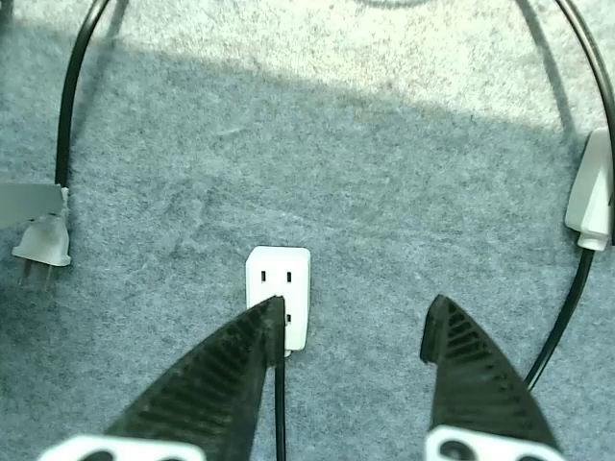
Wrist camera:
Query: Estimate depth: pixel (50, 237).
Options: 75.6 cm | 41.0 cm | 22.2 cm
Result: 22.2 cm
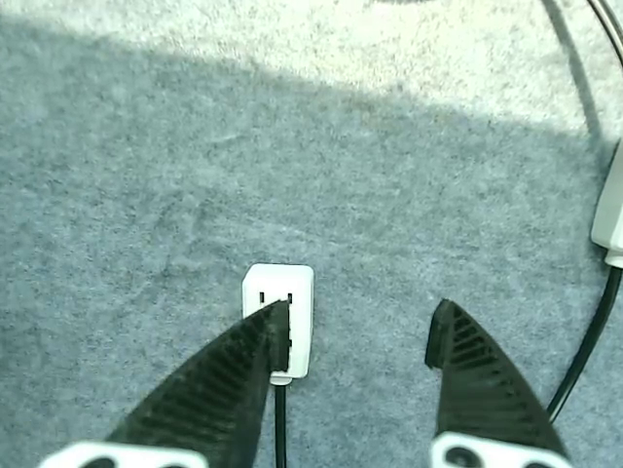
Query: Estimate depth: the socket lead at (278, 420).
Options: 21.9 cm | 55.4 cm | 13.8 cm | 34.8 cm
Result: 21.9 cm
